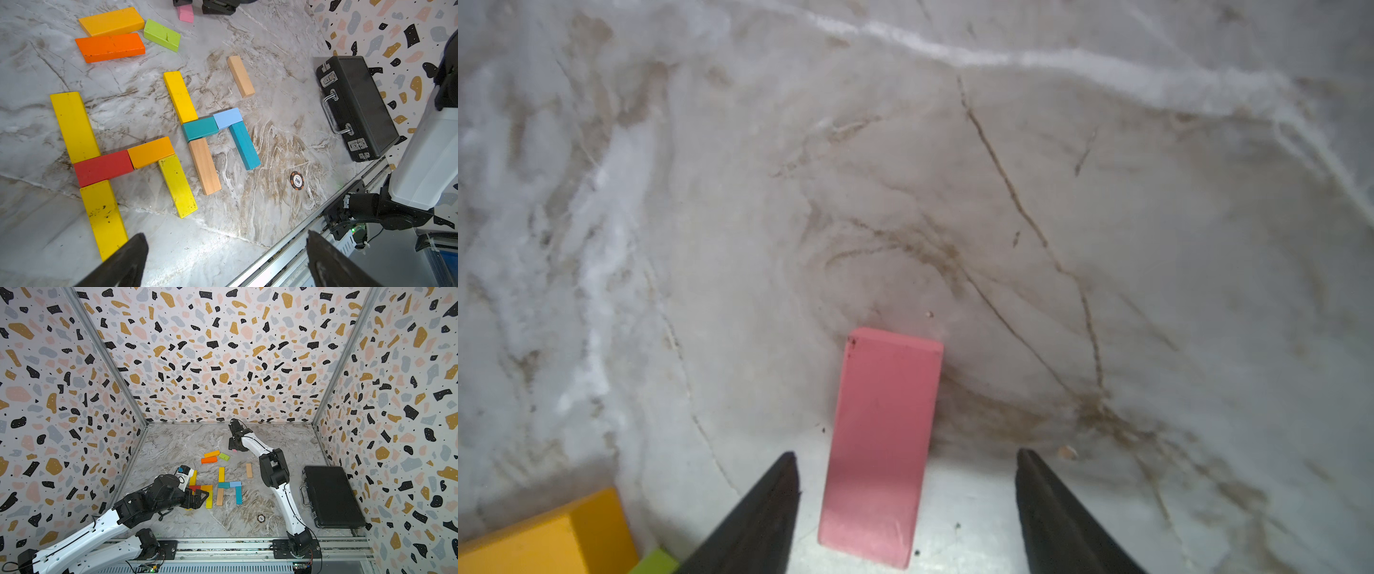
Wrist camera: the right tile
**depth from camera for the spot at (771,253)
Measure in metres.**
0.112 m

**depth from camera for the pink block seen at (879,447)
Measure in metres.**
0.093 m

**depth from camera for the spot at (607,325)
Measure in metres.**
0.121 m

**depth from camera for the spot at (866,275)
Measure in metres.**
0.108 m

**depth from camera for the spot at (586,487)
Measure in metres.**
0.122 m

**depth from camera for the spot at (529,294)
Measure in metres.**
0.125 m

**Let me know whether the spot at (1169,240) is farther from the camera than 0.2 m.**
no

